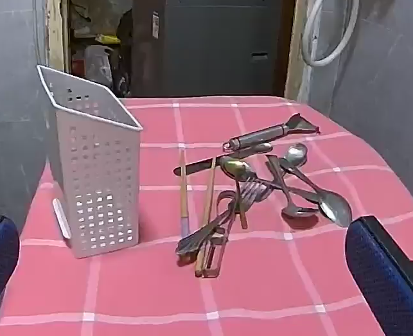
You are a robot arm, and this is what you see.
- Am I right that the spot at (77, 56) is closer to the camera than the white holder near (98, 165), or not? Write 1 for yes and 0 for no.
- 0
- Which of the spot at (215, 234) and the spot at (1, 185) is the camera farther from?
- the spot at (1, 185)
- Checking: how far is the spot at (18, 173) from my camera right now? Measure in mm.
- 1044 mm
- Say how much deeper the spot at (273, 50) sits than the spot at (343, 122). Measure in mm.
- 334 mm
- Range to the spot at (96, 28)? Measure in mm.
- 2052 mm
